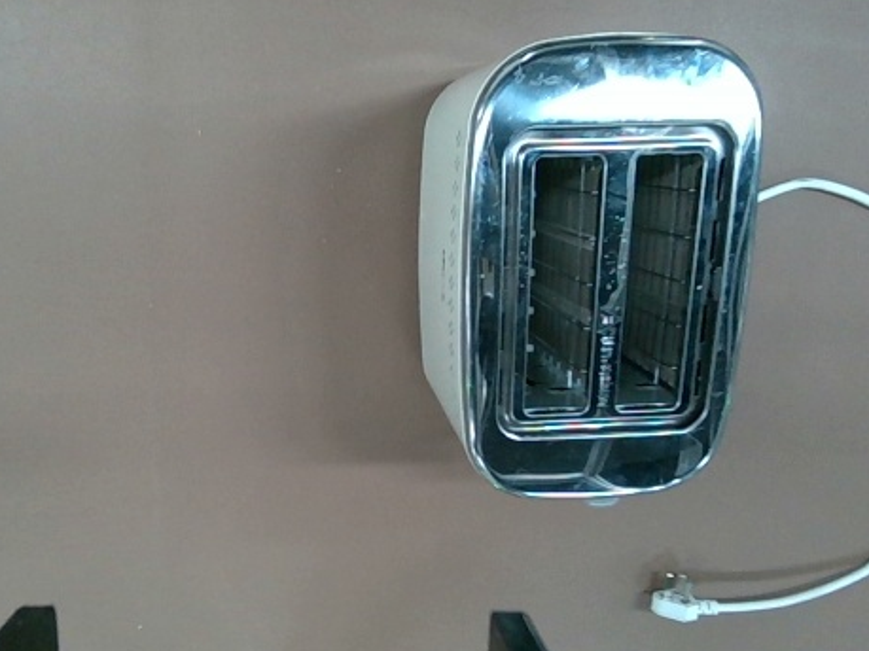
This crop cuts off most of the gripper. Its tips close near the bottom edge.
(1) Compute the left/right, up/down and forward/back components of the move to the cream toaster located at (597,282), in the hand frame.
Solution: right by 6.4 inches, up by 2.9 inches, forward by 9.8 inches
